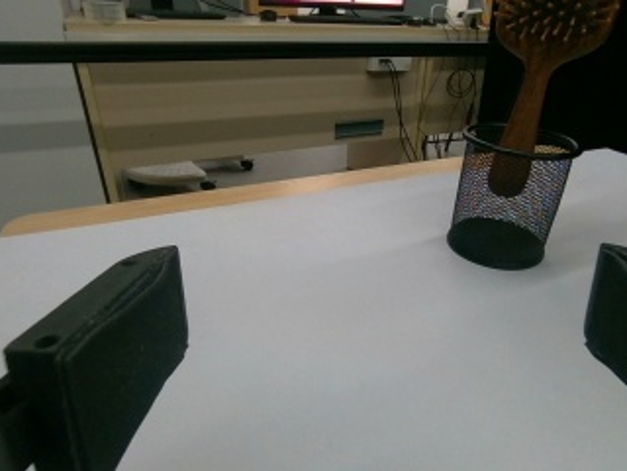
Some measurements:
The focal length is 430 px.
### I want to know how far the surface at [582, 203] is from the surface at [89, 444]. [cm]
51.6 centimeters

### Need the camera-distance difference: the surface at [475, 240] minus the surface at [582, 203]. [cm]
-11.2 centimeters

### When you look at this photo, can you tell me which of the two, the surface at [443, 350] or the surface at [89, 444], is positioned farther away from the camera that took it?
the surface at [443, 350]

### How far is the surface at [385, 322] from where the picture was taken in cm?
27.9 centimeters

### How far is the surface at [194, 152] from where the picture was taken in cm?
144.2 centimeters

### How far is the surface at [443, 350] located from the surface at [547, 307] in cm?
9.6 centimeters

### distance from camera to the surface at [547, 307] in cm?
29.2 centimeters

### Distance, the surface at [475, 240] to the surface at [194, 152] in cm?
125.1 centimeters

